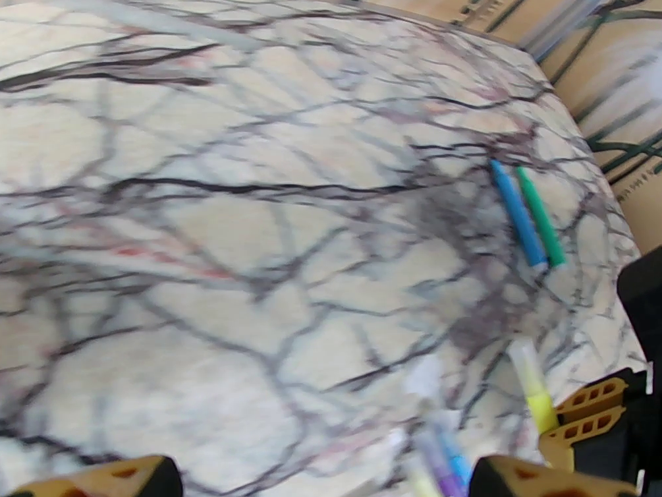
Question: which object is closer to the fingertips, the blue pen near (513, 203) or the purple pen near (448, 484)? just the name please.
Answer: purple pen

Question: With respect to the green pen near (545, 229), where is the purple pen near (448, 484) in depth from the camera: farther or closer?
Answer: closer

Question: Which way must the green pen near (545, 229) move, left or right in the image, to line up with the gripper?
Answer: left

